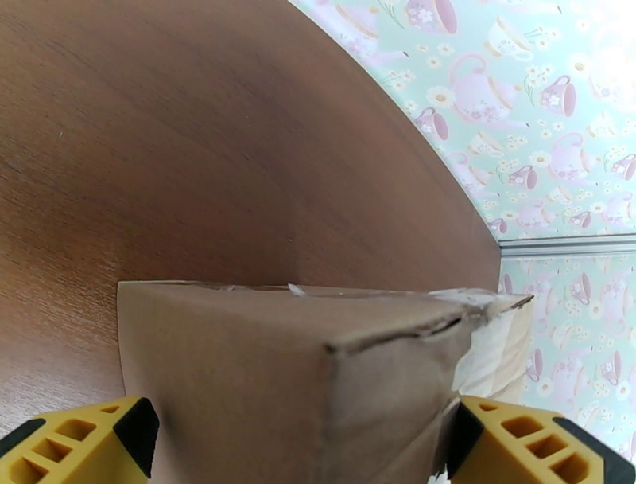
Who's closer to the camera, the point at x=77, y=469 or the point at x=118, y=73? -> The point at x=77, y=469.
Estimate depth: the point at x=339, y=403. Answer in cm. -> 5.0 centimetres.
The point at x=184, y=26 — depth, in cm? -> 18.4 centimetres.
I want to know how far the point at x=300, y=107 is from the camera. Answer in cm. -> 25.3 centimetres.
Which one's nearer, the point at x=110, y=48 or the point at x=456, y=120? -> The point at x=110, y=48.
